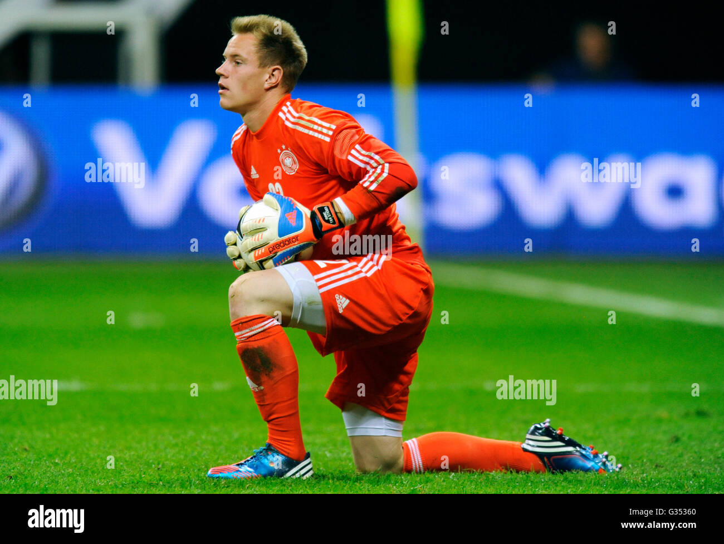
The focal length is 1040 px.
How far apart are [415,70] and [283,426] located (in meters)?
16.0

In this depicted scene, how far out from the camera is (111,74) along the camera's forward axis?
1756 centimetres

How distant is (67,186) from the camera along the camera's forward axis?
552 inches

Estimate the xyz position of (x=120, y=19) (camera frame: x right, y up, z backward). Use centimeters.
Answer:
(-409, 428, -1769)

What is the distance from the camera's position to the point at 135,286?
12297 millimetres

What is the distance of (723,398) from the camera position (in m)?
6.85

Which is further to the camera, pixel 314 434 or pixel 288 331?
pixel 288 331

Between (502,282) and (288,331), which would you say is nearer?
(288,331)

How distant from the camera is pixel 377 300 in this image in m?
4.42

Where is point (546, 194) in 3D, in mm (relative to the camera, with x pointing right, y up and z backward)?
(2555, 1082, -14492)

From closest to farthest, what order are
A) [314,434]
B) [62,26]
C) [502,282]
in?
[314,434]
[502,282]
[62,26]

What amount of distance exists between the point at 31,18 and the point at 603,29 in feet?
33.9

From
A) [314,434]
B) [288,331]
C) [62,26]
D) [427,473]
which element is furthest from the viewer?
[62,26]

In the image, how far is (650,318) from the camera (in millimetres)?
10344

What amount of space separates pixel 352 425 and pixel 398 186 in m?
1.16

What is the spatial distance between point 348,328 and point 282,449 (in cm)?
58

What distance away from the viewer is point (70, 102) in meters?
14.2

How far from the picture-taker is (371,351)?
15.6 ft

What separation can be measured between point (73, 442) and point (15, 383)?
1901mm

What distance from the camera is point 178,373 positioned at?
7676mm

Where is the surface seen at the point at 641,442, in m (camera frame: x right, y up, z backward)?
(1.48, -0.91, -5.53)

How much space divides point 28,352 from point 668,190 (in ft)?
30.4

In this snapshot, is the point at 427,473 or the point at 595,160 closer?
the point at 427,473
